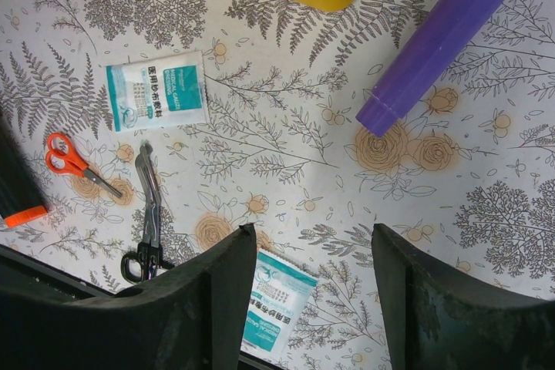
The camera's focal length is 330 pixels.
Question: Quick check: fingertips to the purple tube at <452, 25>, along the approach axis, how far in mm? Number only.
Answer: 133

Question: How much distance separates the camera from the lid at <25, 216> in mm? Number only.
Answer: 326

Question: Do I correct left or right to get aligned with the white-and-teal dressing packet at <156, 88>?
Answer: left

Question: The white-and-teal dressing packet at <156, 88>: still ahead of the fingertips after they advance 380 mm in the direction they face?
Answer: No

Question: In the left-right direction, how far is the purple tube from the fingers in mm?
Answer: 88 to the right

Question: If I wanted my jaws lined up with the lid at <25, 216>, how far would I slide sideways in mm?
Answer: 286 to the left

